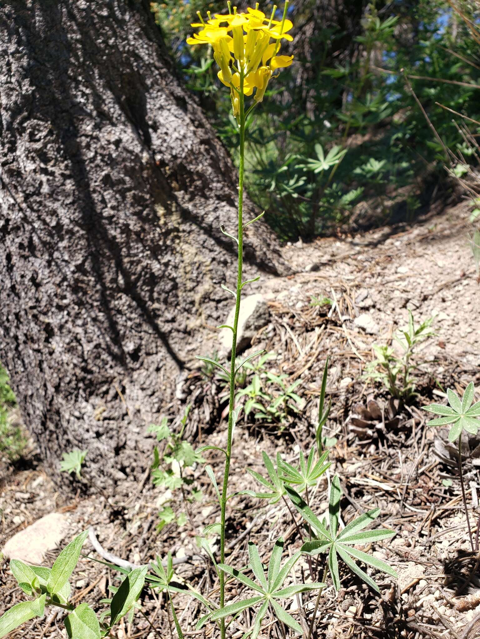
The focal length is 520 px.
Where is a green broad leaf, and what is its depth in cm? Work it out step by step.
Location: (65, 563)
Opposite edges: (50, 593), (84, 530)
Size in the image = √((84 − 50)² + (593 − 530)²) = 72 px
Actual size ≈ 5.7 cm
Distance from the camera = focal length × actual size ÷ size in the image = 520 × 5.7 ÷ 72 = 41.2 cm
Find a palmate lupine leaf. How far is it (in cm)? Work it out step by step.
Location: (342, 537)
Opposite edges: (290, 486), (392, 576)
Size in the image = √((392 − 290)² + (576 − 486)²) = 136 px
Actual size ≈ 12.0 cm
Distance from the camera = focal length × actual size ÷ size in the image = 520 × 12.0 ÷ 136 = 45.9 cm
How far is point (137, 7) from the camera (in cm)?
82.2
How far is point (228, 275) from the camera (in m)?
0.852
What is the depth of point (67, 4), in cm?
74.5
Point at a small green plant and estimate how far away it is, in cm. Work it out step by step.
Location: (174, 468)
Opposite edges: (165, 417), (177, 524)
Size in the image = √((177 − 165)² + (524 − 417)²) = 108 px
Actual size ≈ 13.5 cm
Distance from the camera = focal length × actual size ÷ size in the image = 520 × 13.5 ÷ 108 = 65.0 cm
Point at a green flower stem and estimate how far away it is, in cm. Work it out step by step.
Location: (463, 491)
Opposite edges: (461, 432), (472, 551)
Size in the image = √((472 − 461)² + (551 − 432)²) = 120 px
Actual size ≈ 10.8 cm
Distance from the camera = focal length × actual size ÷ size in the image = 520 × 10.8 ÷ 120 = 46.8 cm
